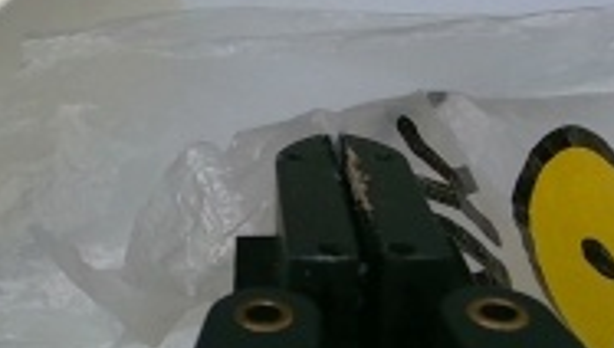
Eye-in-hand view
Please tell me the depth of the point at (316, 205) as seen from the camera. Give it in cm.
~8.8 centimeters.
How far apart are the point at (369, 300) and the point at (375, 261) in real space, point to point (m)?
~0.005 meters.
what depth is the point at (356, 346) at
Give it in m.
~0.079 meters.
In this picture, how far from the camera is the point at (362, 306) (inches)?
~3.2 inches.
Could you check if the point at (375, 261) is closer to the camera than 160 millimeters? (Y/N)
Y.
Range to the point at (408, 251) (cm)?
~7.9 centimeters.
